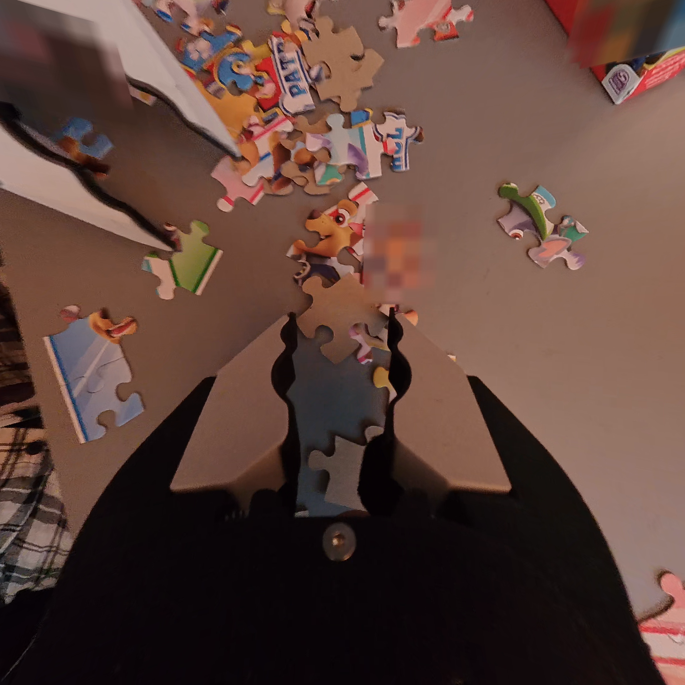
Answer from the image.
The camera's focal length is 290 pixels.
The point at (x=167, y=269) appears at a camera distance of 170 mm.
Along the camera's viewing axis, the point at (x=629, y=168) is 166 mm out.
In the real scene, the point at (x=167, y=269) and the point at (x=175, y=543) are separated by 160 mm, point to point.
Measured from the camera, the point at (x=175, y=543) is 52 mm away.
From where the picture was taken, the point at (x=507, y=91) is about 174 mm away.
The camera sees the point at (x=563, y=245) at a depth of 163 mm.
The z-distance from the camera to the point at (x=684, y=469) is 149 mm.
